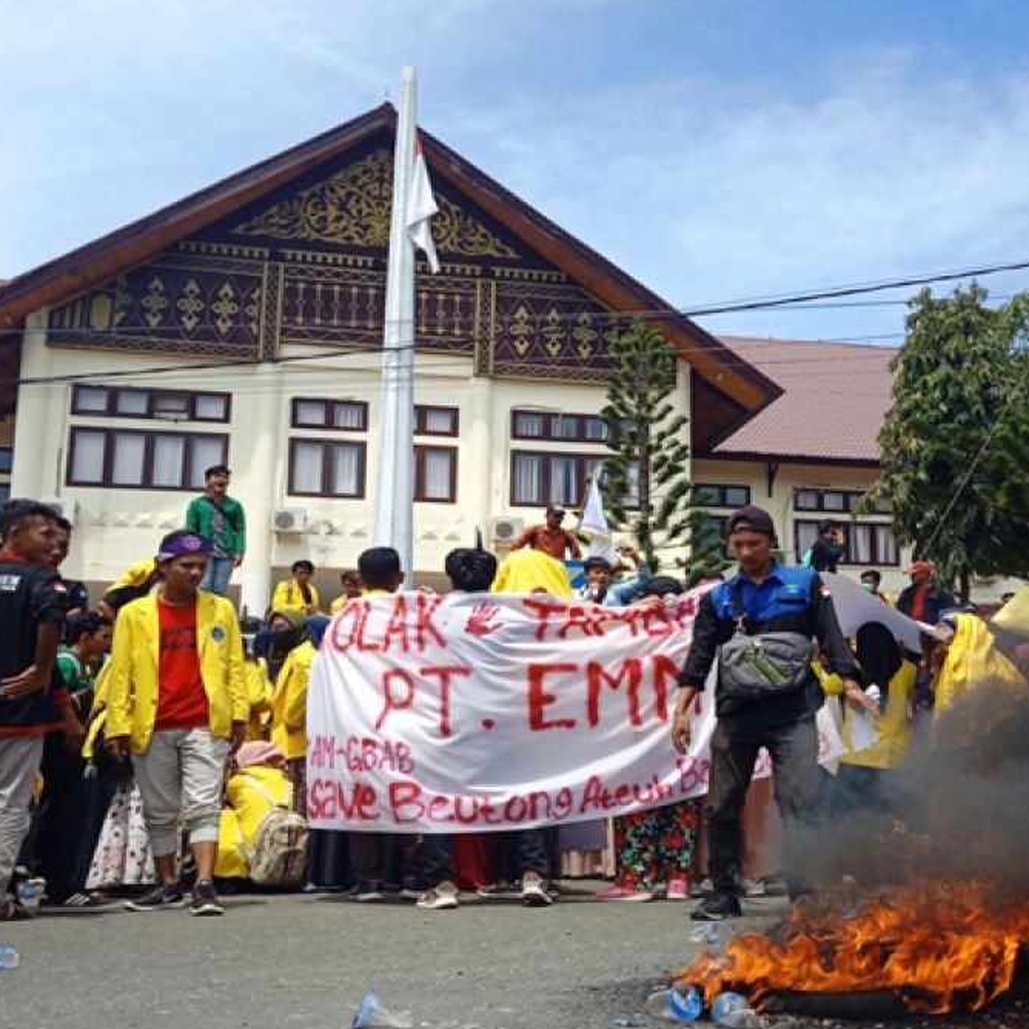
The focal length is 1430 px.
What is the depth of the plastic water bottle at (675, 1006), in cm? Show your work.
Edge pixels: (650, 999), (705, 999)
Real size ≈ 16.8 cm
Size in the image = 705 − 650 = 55 px
Distance from the camera = focal length × real size / size in the image = 1430 × 16.8 / 55 = 436.8 cm
